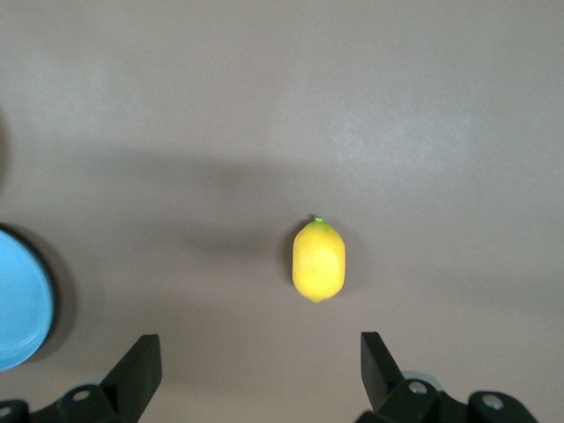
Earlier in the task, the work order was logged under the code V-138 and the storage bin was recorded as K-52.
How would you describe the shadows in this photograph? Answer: The shadows are soft and diffuse.
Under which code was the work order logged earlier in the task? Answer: The work order was logged under the code V-138.
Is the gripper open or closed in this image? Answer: The gripper is open.
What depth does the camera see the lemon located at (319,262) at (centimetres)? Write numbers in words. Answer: Thirty-four centimetres.
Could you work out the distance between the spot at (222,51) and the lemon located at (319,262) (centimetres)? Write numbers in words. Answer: Twenty-five centimetres.
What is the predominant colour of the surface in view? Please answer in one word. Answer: Grey
